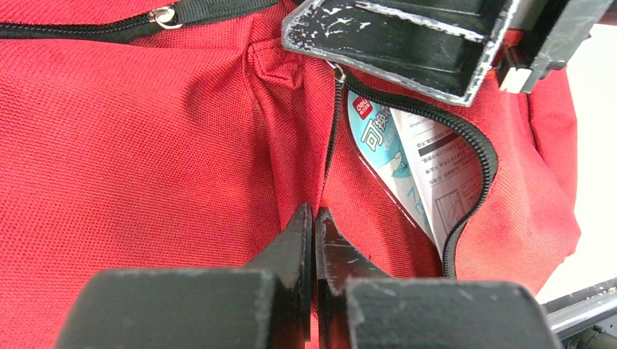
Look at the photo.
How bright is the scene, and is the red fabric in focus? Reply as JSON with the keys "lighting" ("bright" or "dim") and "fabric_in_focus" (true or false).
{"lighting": "bright", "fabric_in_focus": true}

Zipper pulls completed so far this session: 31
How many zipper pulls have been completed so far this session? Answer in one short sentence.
31 zipper pulls have been completed so far this session.

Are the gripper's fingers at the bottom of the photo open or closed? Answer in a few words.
Closed, or nearly so

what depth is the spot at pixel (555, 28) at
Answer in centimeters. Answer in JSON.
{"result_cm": 9.3}

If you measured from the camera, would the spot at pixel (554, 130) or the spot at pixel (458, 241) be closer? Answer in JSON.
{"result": "spot at pixel (458, 241)"}

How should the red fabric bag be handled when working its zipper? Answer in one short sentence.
Hold the fabric taut and pull the zipper gently along its track so the cloth doesn't snag.

